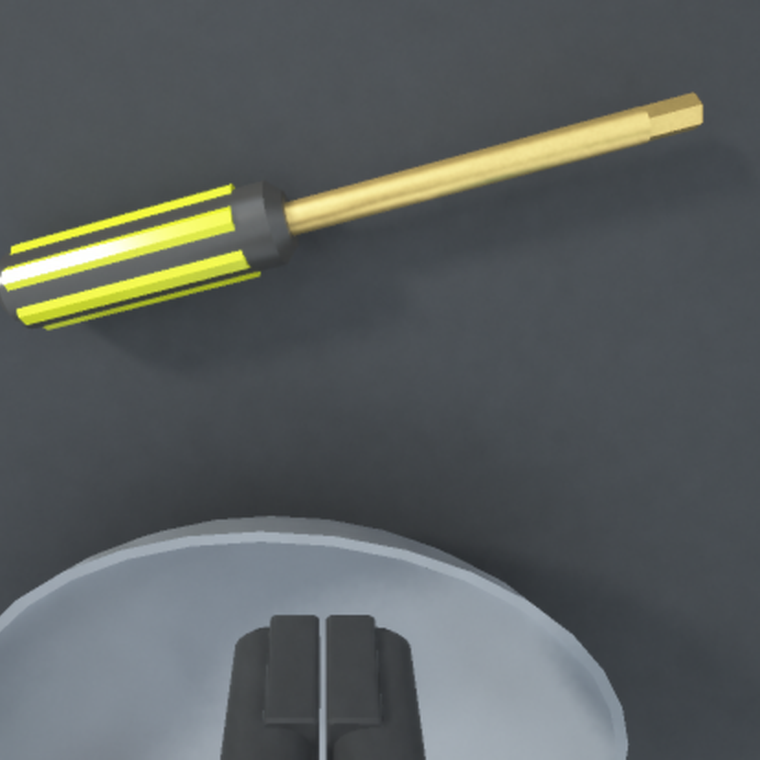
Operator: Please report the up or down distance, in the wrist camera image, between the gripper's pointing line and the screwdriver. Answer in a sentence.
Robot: It's 5.6cm up.
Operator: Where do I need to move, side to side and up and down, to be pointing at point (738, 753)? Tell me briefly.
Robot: Approximately 15.5cm to the right and 15.3cm down.
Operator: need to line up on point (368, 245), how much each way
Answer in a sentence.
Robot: Correction is 1.1cm to the right and 4.5cm up.
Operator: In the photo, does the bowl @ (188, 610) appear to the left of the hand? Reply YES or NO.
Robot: YES
